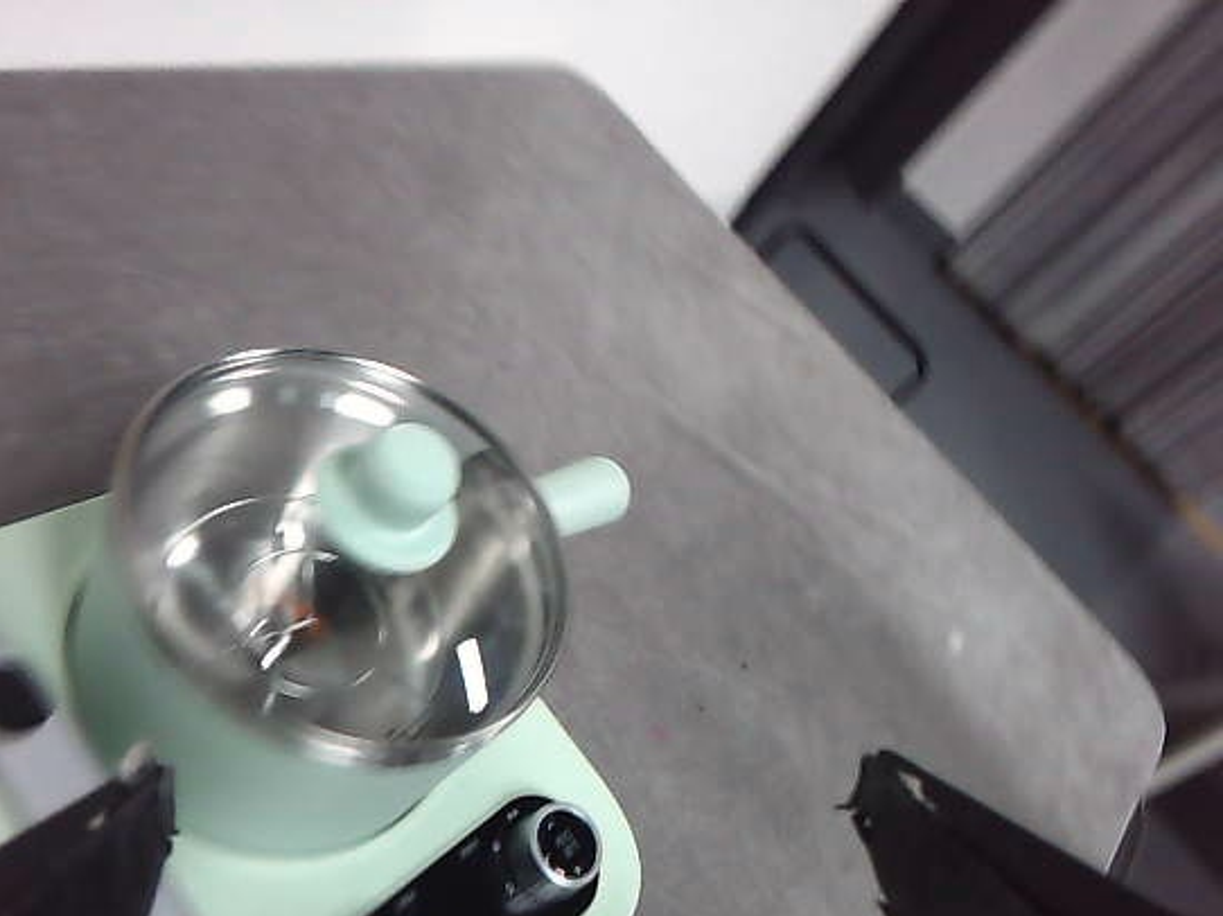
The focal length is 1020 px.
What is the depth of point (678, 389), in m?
0.742
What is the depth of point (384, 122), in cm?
75.3
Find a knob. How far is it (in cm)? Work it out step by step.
Pixel: (553, 844)
Edge pixels: (552, 804), (552, 901)
Size in the image = 901 - 804 = 97 px
Actual size ≈ 3.5 cm
Distance from the camera = focal length · actual size / size in the image = 1020 · 3.5 / 97 = 36.8 cm
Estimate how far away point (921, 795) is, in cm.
10.5
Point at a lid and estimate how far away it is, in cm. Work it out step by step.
Pixel: (344, 553)
Edge pixels: (170, 387), (505, 722)
Size in the image = √((505 - 170)² + (722 - 387)²) = 474 px
Actual size ≈ 15.2 cm
Distance from the camera = focal length · actual size / size in the image = 1020 · 15.2 / 474 = 32.7 cm
